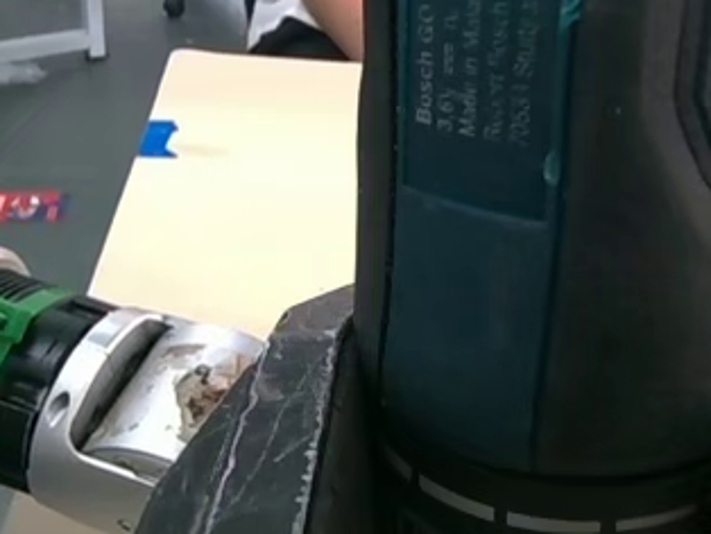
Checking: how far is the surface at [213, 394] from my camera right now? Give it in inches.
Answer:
approximately 9.5 inches
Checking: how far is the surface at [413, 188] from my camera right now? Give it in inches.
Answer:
approximately 2.6 inches
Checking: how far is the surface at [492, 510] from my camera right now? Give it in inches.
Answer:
approximately 2.9 inches
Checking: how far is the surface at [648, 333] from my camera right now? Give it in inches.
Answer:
approximately 2.5 inches
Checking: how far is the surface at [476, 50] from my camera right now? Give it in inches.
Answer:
approximately 2.3 inches
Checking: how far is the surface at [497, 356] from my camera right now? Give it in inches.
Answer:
approximately 2.6 inches
